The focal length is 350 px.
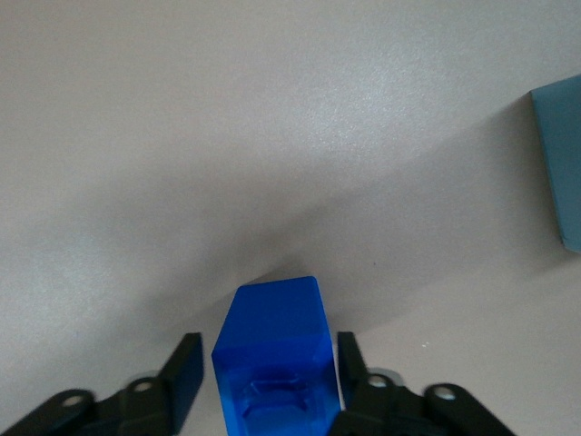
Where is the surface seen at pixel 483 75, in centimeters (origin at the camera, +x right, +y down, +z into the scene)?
(10.0, -7.6, 18.4)

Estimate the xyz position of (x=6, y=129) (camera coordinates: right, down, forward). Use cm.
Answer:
(-15.5, -4.8, 18.7)

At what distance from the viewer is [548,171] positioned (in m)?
0.19

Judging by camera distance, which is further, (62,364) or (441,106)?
(62,364)

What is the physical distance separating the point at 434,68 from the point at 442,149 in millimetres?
43

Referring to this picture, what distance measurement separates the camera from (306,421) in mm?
129

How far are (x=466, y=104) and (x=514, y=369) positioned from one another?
15.8 centimetres

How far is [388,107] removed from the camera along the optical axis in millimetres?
186

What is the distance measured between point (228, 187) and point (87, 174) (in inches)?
3.06

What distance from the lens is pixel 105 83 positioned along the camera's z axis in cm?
18.4

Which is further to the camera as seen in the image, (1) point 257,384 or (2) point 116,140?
(2) point 116,140

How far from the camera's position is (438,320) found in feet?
0.67

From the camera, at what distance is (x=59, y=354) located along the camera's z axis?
20.5cm

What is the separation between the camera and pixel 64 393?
0.332ft

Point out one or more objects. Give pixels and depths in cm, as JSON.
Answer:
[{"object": "bluish-gray flat-sided block", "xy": [559, 160], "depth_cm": 17.7}]

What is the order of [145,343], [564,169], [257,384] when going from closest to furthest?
[257,384], [564,169], [145,343]

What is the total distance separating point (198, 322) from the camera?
0.20m

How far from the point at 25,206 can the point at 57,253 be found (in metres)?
0.03
